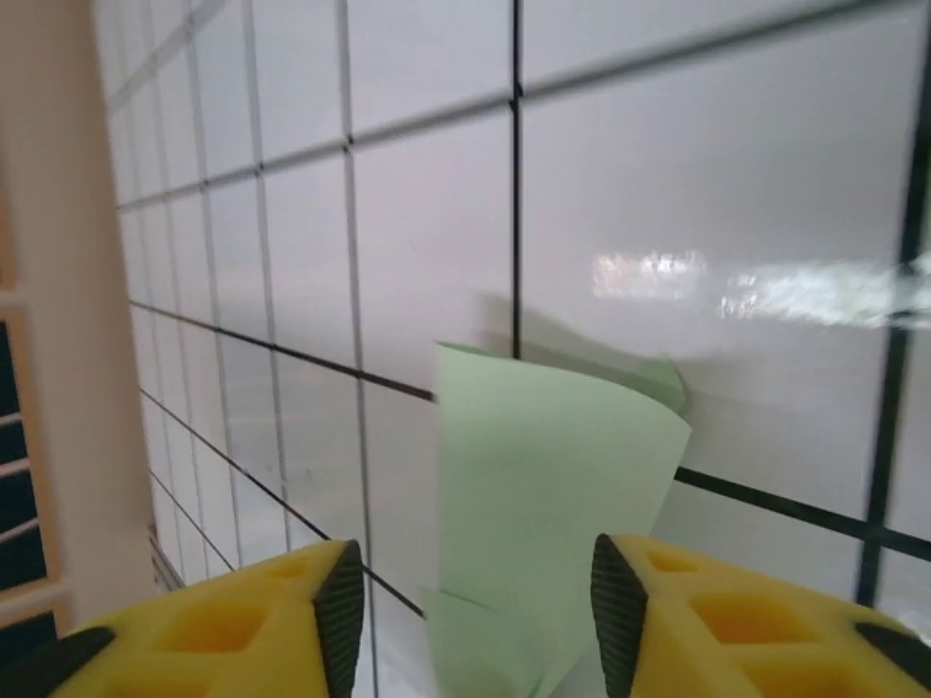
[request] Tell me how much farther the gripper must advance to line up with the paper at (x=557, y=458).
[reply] 74 millimeters
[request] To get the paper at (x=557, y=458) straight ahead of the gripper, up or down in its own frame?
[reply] down
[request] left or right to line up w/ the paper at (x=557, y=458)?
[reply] right
